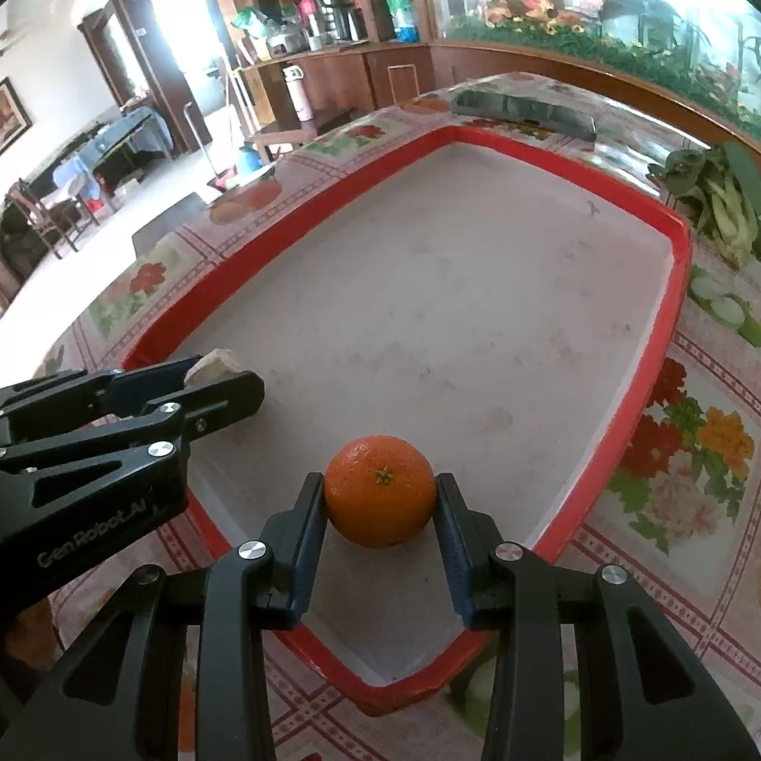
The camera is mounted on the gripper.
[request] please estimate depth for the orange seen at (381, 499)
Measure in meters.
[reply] Its depth is about 0.098 m.
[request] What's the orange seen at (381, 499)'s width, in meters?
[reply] It's about 0.034 m across.
